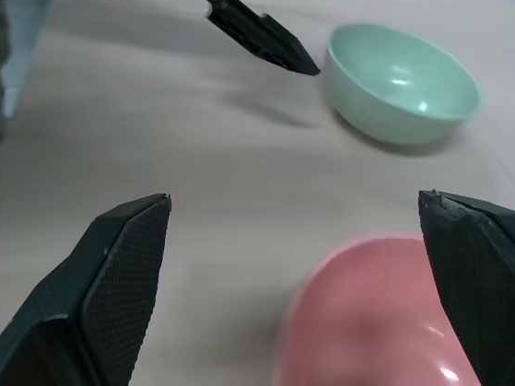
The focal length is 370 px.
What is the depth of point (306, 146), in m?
0.277
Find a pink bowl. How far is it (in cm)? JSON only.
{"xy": [384, 344], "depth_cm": 16.7}
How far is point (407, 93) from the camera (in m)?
0.332
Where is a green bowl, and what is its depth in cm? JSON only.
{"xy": [397, 86], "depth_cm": 33.5}
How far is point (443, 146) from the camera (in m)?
0.317
